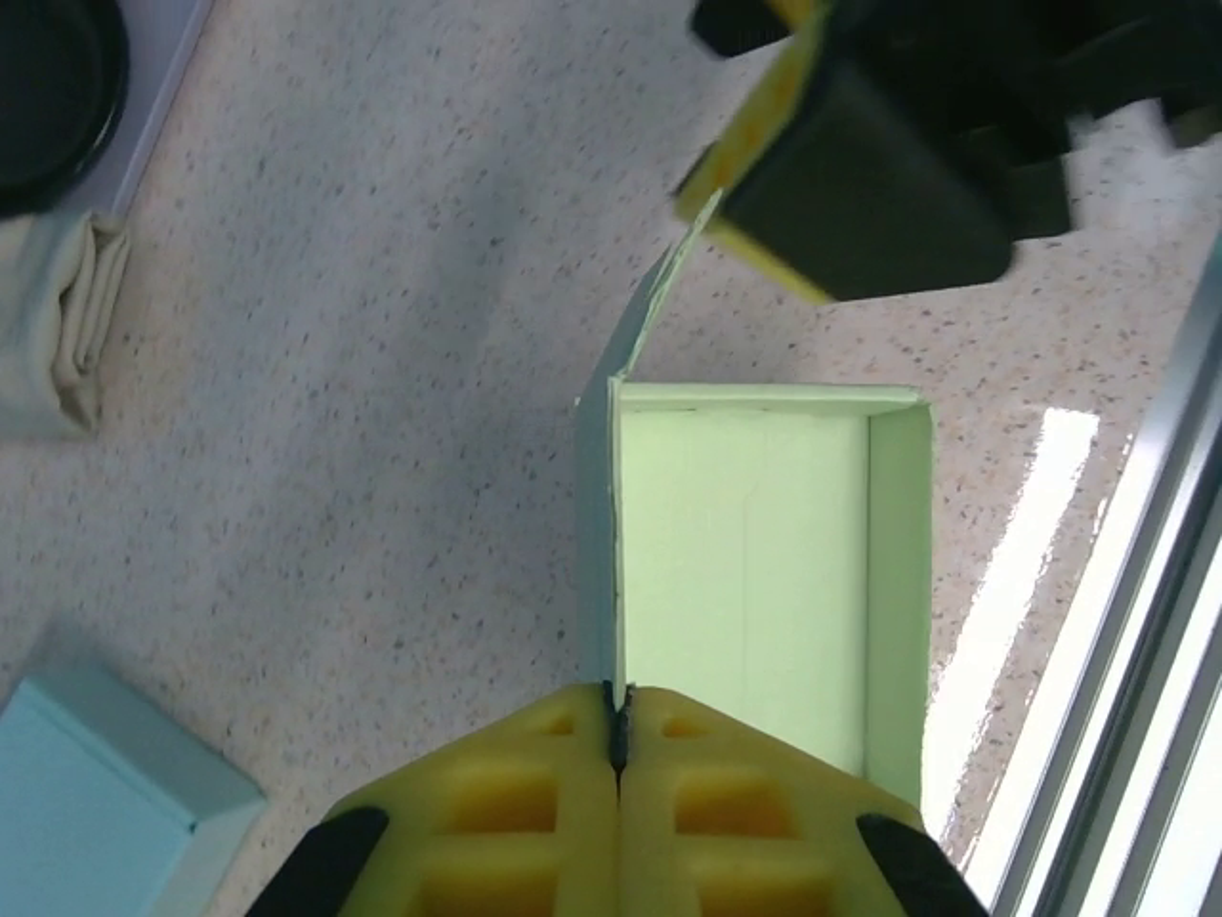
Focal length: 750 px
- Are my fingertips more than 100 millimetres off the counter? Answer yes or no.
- Yes.
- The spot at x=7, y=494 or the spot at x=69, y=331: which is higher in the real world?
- The spot at x=69, y=331.
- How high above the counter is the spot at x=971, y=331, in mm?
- Approx. 0 millimetres.
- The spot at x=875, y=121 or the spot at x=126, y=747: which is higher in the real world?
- The spot at x=875, y=121.
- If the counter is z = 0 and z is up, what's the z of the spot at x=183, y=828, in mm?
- Approx. 43 millimetres.
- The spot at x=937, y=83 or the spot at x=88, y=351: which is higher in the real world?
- The spot at x=937, y=83.
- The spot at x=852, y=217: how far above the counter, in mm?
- Approx. 192 millimetres.
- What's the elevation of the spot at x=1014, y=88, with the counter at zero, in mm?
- Approx. 213 millimetres.
